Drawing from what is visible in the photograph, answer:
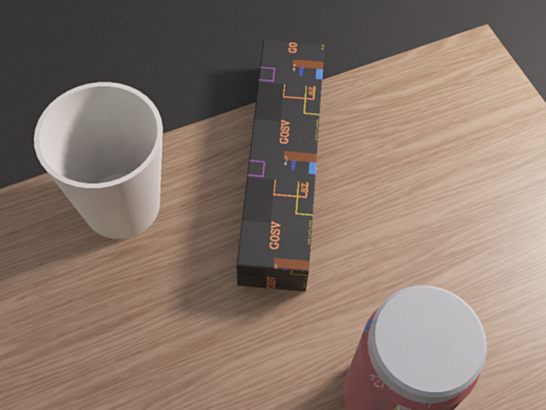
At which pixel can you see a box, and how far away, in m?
(281, 168), 0.511 m

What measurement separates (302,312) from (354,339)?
3.8 centimetres

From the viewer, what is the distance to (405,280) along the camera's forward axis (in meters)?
0.511

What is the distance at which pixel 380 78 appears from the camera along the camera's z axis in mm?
593

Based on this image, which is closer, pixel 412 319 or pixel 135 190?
pixel 412 319

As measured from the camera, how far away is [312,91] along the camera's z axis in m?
0.543

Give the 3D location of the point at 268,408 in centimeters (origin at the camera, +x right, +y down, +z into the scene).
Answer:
(-0.3, 12.6, 46.7)

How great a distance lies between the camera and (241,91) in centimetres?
58.4

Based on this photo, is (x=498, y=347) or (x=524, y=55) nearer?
(x=498, y=347)

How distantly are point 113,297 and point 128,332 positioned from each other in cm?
2.7

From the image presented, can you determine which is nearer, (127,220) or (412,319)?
(412,319)

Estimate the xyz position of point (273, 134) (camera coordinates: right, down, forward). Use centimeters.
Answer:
(0.0, -4.9, 52.4)

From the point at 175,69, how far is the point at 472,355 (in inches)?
13.27

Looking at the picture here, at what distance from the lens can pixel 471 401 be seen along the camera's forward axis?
473 mm

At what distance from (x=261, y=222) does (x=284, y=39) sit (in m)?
0.189

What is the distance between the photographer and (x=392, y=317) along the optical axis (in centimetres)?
37.7

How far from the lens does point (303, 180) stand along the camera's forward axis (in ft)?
1.663

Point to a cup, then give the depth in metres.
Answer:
(103, 152), 0.520 metres

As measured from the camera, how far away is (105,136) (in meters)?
0.508
